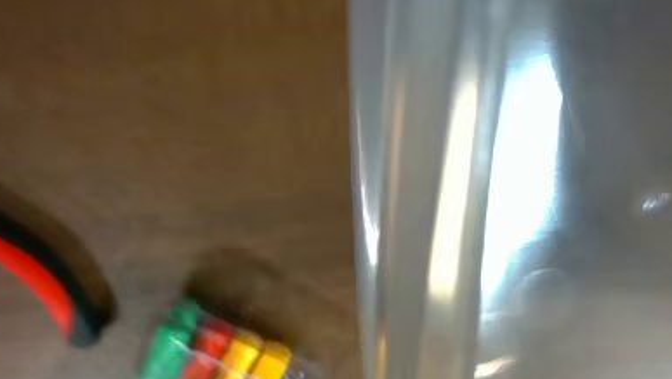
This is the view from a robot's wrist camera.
point [87, 332] camera distance: 23.9 cm
point [181, 139] depth: 22.4 cm
depth of point [374, 9]: 20.4 cm
viewer distance to point [72, 242]: 23.7 cm
estimated 3D distance, point [72, 242] to point [33, 204]: 2.0 cm
camera range to point [351, 21]: 20.7 cm
